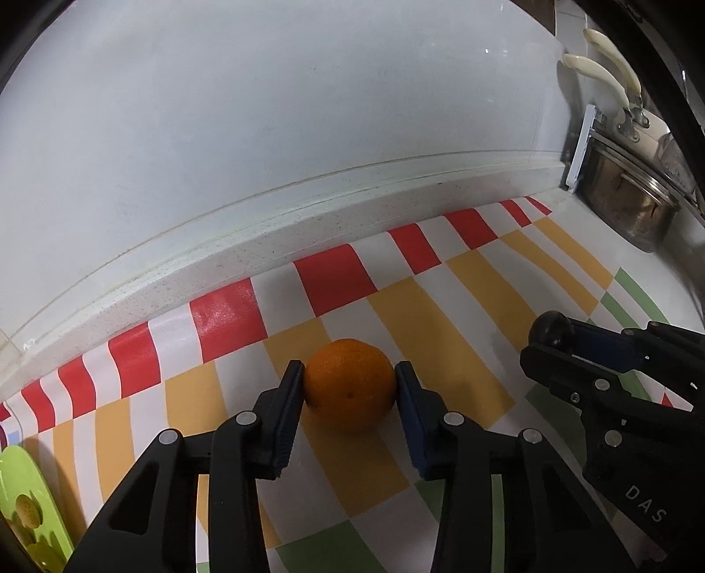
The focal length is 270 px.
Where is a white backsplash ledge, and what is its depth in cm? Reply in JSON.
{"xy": [309, 221], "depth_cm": 16.5}
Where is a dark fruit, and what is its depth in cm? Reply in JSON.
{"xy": [551, 329], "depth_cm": 10.3}
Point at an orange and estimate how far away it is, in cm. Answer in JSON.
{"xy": [350, 384], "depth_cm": 9.9}
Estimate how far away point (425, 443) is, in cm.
6.8
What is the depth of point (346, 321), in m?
0.161
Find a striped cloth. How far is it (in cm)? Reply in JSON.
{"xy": [476, 273], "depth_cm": 18.6}
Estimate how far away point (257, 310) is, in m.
0.161
